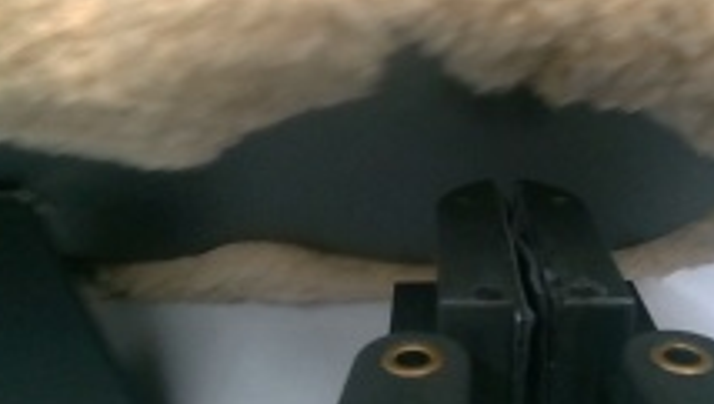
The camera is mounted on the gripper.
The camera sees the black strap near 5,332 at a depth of 15 cm.
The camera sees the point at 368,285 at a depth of 17 cm.
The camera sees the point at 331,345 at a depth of 18 cm.
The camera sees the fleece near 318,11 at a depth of 7 cm.
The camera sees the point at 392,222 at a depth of 14 cm.
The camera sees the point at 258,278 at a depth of 17 cm.
